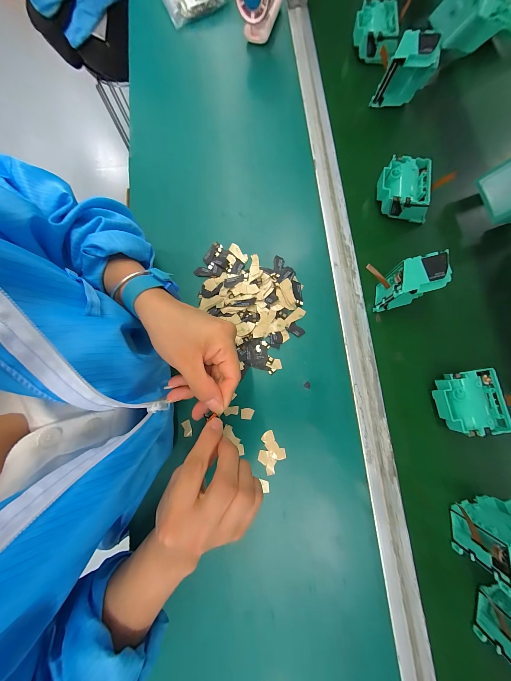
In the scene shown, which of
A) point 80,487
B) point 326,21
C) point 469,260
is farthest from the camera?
point 326,21

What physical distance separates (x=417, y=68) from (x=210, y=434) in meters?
0.593

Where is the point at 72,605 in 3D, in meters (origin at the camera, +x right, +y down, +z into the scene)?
(-0.175, 0.254, 0.229)

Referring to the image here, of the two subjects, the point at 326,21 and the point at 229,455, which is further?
the point at 326,21

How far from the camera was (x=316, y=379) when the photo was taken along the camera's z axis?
322 millimetres

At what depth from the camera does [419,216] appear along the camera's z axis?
0.353 meters

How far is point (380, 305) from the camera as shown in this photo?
0.333 metres

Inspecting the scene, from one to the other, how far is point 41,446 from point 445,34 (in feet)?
2.545

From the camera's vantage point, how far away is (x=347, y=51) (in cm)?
43.6

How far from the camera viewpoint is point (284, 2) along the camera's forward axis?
44.1cm

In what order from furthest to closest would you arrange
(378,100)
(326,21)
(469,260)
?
(326,21) > (378,100) > (469,260)

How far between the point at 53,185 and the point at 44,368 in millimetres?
235

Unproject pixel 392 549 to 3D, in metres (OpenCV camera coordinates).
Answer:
(0.161, 0.246, 0.282)

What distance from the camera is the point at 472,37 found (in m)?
0.395

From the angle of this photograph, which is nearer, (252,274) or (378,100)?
(252,274)

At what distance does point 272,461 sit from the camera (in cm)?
30.5

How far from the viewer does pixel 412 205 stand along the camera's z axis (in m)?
0.336

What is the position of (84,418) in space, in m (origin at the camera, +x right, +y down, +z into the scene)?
(-0.132, 0.060, 0.185)

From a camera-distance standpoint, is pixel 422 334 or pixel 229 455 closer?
pixel 229 455

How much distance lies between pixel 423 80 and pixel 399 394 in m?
0.493

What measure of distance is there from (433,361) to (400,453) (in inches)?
5.27

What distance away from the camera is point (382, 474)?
0.985 feet

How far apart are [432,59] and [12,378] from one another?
622mm
